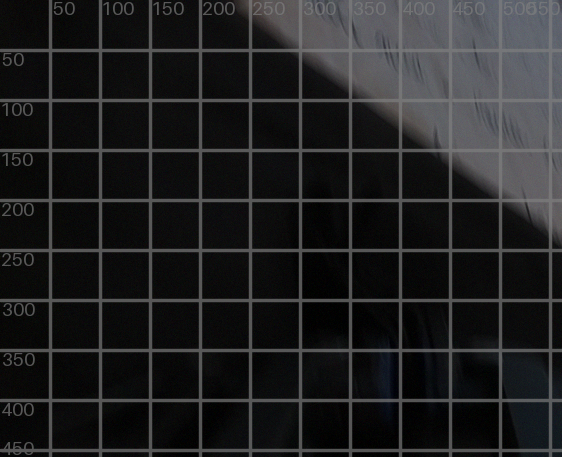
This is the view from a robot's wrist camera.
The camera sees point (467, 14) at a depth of 365mm.
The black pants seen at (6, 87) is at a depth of 108mm.
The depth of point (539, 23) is 535mm.
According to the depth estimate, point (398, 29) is 270mm from the camera.
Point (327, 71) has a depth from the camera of 198mm.
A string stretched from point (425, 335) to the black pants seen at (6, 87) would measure 100mm.
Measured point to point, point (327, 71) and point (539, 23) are 444mm apart.
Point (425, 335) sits 121mm from the camera.
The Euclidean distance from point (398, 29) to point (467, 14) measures 127mm.
